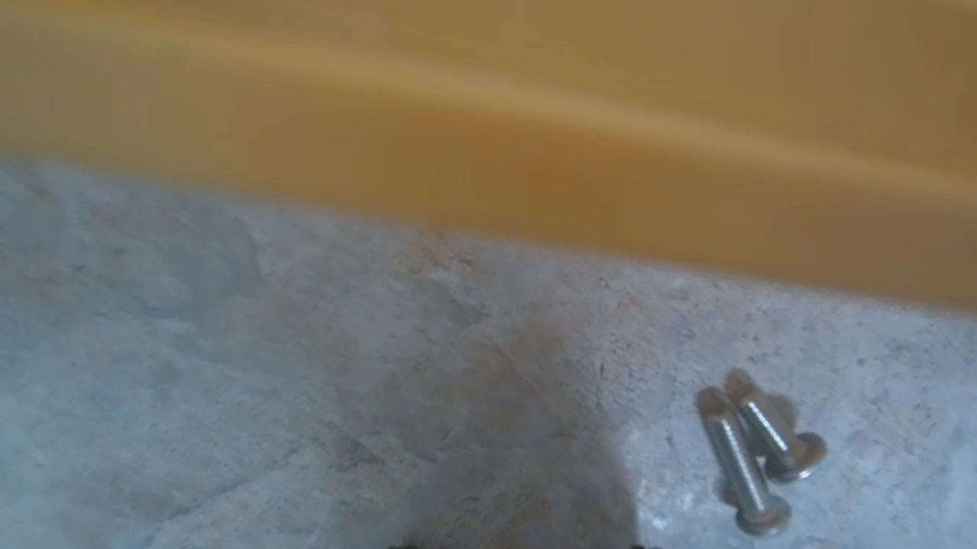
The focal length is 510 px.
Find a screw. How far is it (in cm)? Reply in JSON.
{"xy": [765, 512], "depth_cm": 9.6}
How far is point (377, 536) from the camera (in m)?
0.090
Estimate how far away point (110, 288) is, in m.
0.081
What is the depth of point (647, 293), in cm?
8.8
